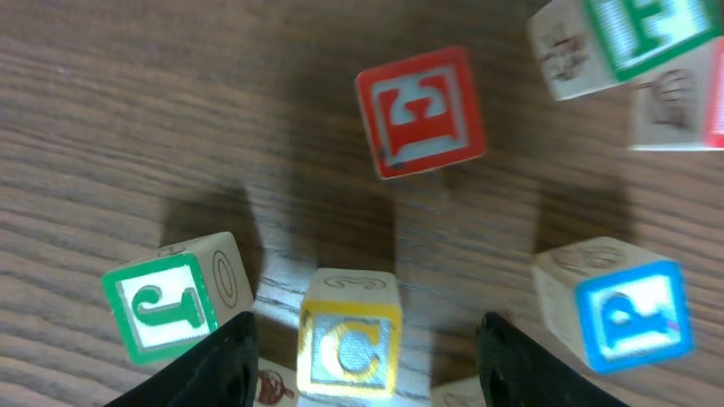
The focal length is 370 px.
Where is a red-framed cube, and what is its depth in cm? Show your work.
Position in the image: (415, 92)
Edges: (366, 126), (477, 99)
Size in the image = √((477 - 366)² + (126 - 99)²) = 114 px
Physical size ≈ 3.1 cm
Depth = focal length · physical size / size in the image = 370 · 3.1 / 114 = 10.1 cm
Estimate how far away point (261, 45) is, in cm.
12.7
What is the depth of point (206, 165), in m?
0.132
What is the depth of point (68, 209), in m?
0.135
